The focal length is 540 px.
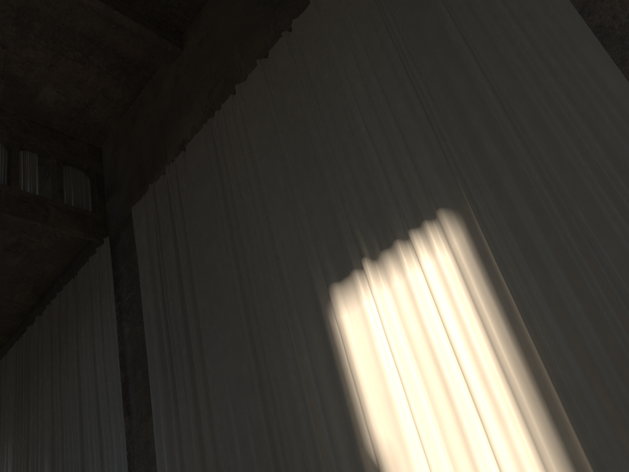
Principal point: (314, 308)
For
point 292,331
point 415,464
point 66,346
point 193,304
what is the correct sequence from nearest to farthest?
point 415,464, point 292,331, point 193,304, point 66,346

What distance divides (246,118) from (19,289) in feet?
27.0

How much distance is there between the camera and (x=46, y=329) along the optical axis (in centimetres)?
1278

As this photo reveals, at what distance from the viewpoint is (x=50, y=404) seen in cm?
1167

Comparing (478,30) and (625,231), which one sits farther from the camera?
(478,30)

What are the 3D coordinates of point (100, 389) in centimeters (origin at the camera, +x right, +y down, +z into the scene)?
(-404, 152, 1019)

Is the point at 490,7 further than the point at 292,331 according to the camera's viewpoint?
No

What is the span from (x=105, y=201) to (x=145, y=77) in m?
2.80

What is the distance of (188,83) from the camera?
33.9ft

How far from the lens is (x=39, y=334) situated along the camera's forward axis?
42.5ft

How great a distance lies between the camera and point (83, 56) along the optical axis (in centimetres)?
1076

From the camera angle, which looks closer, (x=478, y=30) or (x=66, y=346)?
(x=478, y=30)

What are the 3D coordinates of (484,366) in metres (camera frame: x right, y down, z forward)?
(1.56, 0.53, 4.94)

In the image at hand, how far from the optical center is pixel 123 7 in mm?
9965

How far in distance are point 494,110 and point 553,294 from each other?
199 centimetres

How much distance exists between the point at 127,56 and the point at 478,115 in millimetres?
8358

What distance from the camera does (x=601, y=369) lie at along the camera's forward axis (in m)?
4.25

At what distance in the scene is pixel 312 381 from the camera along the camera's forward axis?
6520 millimetres

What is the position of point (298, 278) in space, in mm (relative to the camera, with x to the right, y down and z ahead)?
(-209, -388, 6916)

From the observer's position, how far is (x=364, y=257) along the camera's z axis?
6.13 m

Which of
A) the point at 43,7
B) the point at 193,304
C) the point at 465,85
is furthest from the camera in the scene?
the point at 43,7

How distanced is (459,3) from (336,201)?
2529 mm

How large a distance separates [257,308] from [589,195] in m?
4.34
